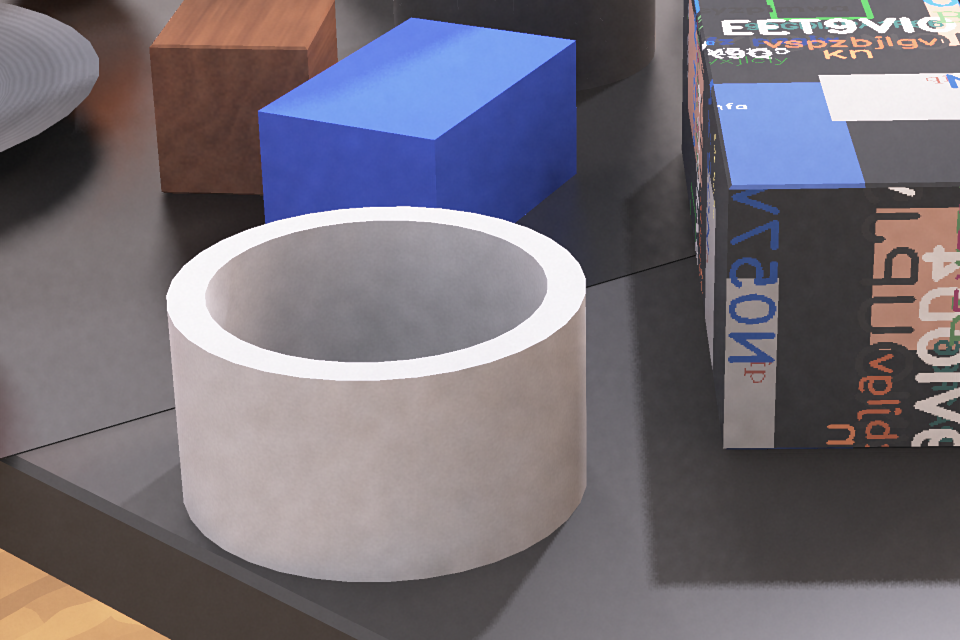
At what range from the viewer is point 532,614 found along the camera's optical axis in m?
0.512

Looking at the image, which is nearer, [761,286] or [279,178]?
[761,286]

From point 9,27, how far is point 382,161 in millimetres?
227

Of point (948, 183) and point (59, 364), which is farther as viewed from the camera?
point (59, 364)

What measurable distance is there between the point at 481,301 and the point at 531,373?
6.4 cm

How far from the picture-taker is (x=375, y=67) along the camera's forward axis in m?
0.698

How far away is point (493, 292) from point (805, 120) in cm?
8.4

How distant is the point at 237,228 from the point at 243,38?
0.183 feet

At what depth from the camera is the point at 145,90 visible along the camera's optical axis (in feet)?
2.651

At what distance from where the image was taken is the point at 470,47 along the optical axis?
712 mm

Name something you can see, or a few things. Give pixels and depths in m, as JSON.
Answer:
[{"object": "cube", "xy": [229, 85], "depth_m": 0.709}]

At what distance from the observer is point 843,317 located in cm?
55.8

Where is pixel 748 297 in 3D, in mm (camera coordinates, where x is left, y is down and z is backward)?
(-61, -5, -557)

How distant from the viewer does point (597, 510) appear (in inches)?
21.69

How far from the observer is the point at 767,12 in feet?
2.150

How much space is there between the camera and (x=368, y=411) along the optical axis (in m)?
0.508

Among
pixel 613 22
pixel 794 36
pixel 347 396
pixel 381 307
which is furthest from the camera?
pixel 613 22

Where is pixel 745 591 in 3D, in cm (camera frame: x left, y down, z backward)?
(-5.6, 5.7, -51.8)
